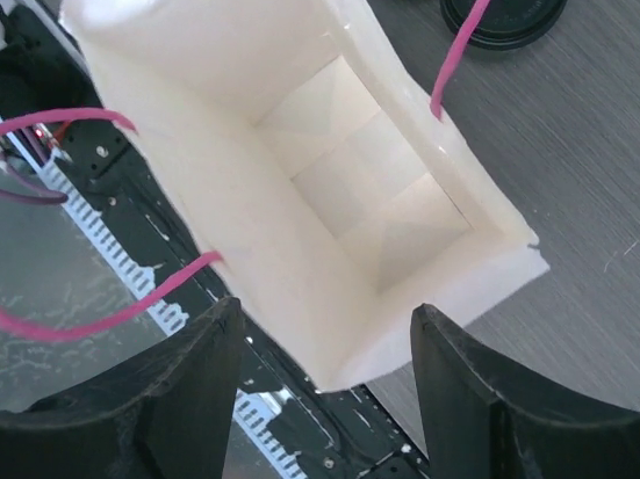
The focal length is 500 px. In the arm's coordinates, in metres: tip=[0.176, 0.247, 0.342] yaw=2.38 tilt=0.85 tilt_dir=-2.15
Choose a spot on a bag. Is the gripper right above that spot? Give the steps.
Bag: at (353, 213)
Spot straight below the gripper: (402, 251)
Offset right in the picture ≈ -0.047 m
Offset up in the picture ≈ 0.036 m
Picture right, in the arm's axes = (cos(yaw), sin(yaw)) = (cos(2.38), sin(2.38)) = (-0.724, 0.690)
Picture up, in the arm's axes = (-sin(yaw), cos(yaw)) = (-0.690, -0.724)
Move = offset right * picture right + offset up * picture up = -0.047 * (-0.724, 0.690) + 0.036 * (-0.690, -0.724) = (0.009, -0.058) m
New position = tip + move = (0.176, 0.247) + (0.009, -0.058) = (0.185, 0.189) m
Distance to move = sqrt(0.009^2 + (-0.058)^2) = 0.059 m
Lined up (within 0.02 m)? 0.059 >= 0.02, so no
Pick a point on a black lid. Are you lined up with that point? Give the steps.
Black lid: at (527, 2)
Spot straight below the gripper: (402, 251)
Offset right in the picture ≈ 0.093 m
Offset up in the picture ≈ 0.177 m
Picture right, in the arm's axes = (cos(yaw), sin(yaw)) = (cos(2.38), sin(2.38)) = (-0.724, 0.690)
Picture up, in the arm's axes = (-sin(yaw), cos(yaw)) = (-0.690, -0.724)
Move = offset right * picture right + offset up * picture up = 0.093 * (-0.724, 0.690) + 0.177 * (-0.690, -0.724) = (-0.189, -0.064) m
New position = tip + move = (0.176, 0.247) + (-0.189, -0.064) = (-0.013, 0.183) m
Distance to move = sqrt((-0.189)^2 + (-0.064)^2) = 0.200 m
Lined up (within 0.02 m)? 0.200 >= 0.02, so no
